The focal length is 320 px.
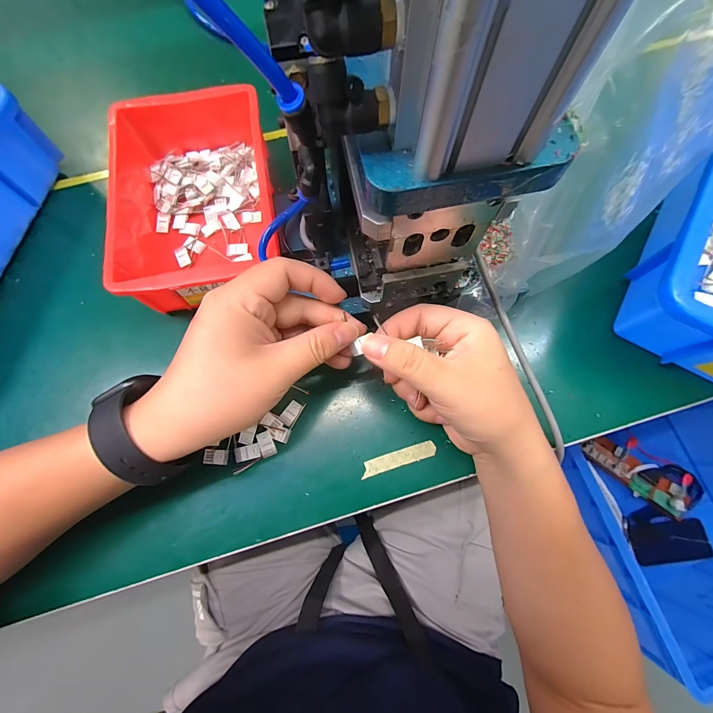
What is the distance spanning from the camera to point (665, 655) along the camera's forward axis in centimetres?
49.1

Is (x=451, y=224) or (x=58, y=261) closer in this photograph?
(x=451, y=224)

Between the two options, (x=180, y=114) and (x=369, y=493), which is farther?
(x=180, y=114)

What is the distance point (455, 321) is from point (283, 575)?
404 mm

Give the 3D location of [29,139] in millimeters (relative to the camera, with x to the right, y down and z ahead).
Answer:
(-314, -208, 310)

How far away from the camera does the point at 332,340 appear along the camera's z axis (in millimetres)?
211

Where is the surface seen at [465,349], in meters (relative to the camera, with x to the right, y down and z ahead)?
(0.070, -0.004, 0.207)

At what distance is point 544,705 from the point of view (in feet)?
0.81

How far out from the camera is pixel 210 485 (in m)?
0.26

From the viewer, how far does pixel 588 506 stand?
548 mm

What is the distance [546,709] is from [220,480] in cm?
30.7

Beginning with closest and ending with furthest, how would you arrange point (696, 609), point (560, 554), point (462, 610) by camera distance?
point (560, 554), point (462, 610), point (696, 609)

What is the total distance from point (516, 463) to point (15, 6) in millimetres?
791

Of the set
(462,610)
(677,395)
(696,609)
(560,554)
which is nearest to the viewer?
(560,554)

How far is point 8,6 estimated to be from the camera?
0.42 metres

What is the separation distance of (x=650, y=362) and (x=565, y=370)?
0.07 metres

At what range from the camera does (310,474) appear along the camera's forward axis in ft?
0.87

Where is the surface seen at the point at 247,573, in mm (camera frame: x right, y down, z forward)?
(-138, 276, 411)

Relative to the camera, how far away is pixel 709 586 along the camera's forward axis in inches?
24.24

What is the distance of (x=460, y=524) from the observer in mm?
416

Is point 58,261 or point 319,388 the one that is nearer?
point 319,388

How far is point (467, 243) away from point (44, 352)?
0.36 metres

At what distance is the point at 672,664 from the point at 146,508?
2.475 feet
